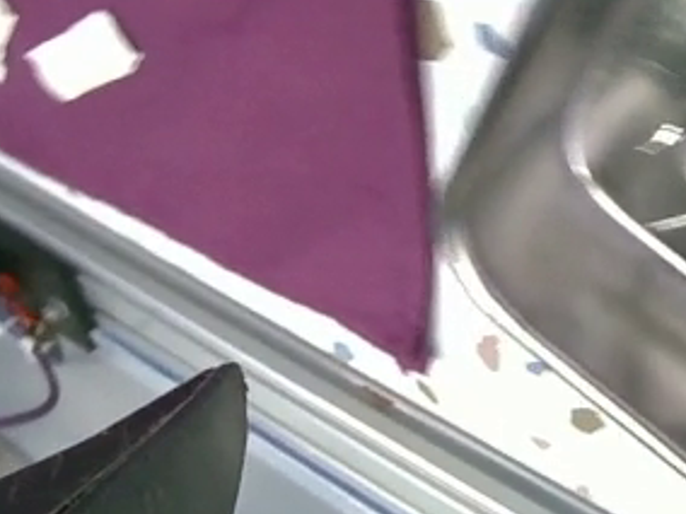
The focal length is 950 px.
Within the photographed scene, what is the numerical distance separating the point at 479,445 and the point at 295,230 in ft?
0.360

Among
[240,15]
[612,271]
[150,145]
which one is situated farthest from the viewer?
[150,145]

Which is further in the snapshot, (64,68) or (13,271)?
(13,271)

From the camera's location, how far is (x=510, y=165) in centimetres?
21.6

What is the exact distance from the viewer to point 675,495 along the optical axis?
0.981ft

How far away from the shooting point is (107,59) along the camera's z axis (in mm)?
363

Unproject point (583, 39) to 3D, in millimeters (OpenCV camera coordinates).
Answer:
(53, -48, 205)

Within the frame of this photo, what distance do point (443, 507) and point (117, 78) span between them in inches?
8.82

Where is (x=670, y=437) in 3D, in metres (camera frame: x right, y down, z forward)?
(0.075, 0.042, 0.211)

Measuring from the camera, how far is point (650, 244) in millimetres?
232

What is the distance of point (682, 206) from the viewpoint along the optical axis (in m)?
0.220

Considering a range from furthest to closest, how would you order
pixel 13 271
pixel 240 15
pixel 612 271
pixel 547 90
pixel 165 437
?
1. pixel 13 271
2. pixel 240 15
3. pixel 612 271
4. pixel 547 90
5. pixel 165 437

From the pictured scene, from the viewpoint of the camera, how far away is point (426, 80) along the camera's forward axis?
0.258 m

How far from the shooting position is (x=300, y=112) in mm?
301

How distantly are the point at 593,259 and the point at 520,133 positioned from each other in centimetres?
4.2

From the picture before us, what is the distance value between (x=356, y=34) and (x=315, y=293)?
12.9cm

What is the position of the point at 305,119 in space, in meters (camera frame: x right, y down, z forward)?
(-0.011, -0.043, 0.301)

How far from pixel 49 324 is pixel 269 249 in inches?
10.76

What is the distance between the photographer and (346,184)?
0.308 meters

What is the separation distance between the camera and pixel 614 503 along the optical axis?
0.325m

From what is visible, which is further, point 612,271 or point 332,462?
point 332,462

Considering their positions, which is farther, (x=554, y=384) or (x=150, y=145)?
(x=150, y=145)

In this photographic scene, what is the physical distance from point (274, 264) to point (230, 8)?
0.368 feet
